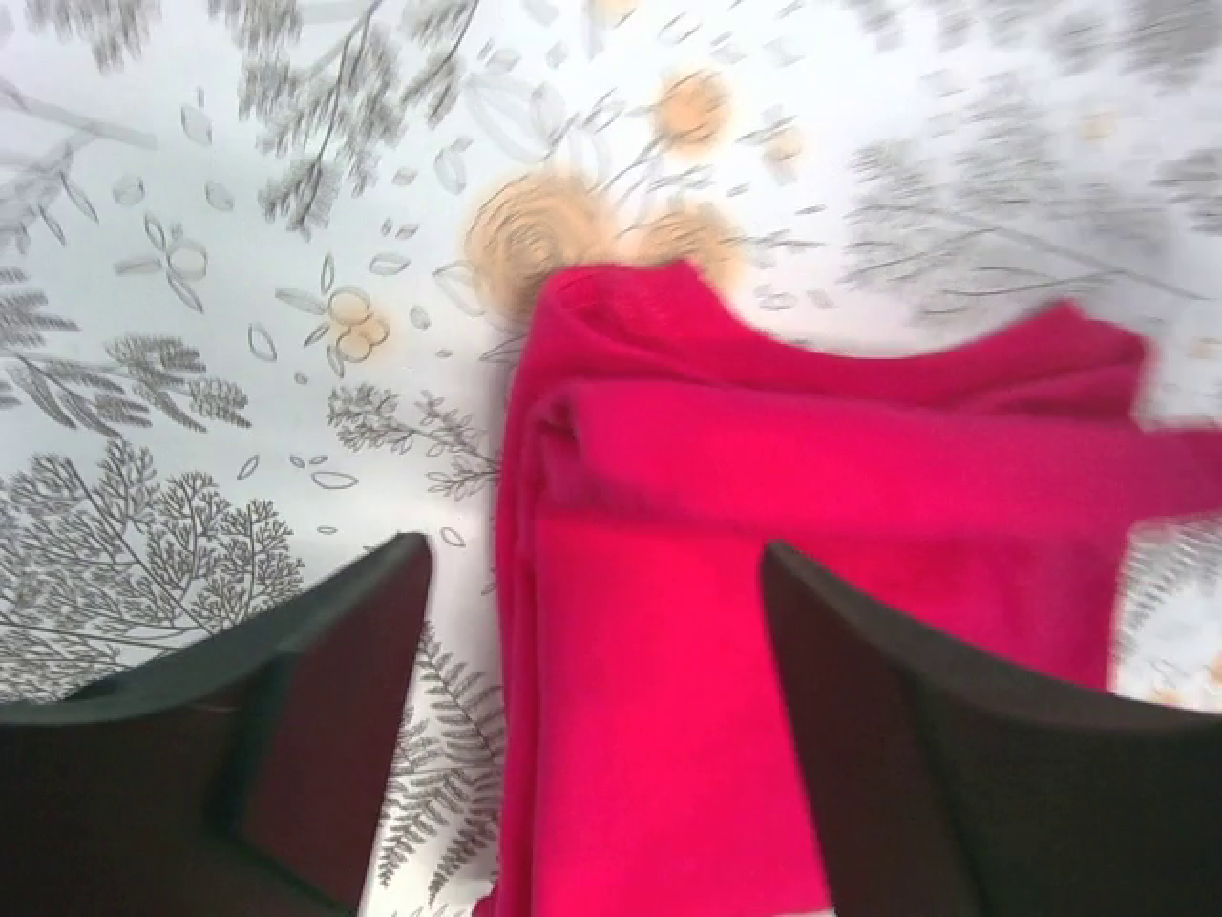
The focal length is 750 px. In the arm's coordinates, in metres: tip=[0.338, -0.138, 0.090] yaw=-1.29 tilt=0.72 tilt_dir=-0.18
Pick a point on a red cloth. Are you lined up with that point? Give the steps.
Red cloth: pixel (745, 660)
Spot straight below the gripper: (521, 491)
Error right in the image ≈ 0.060 m
Error up in the image ≈ -0.049 m
Image right, in the arm's axes = (cos(yaw), sin(yaw)) = (cos(-1.29), sin(-1.29)) = (0.277, -0.961)
Image up, in the arm's axes = (-sin(yaw), cos(yaw)) = (0.961, 0.277)
Move = error right × image right + error up × image up = 0.060 × (0.277, -0.961) + (-0.049) × (0.961, 0.277) = (-0.030, -0.071) m
Target = tip + move = (0.338, -0.138) + (-0.030, -0.071) = (0.308, -0.209) m
Length of the move = √((-0.030)² + (-0.071)²) = 0.077 m
Lined up (within 0.02 m)? 0.077 ≥ 0.02, so no
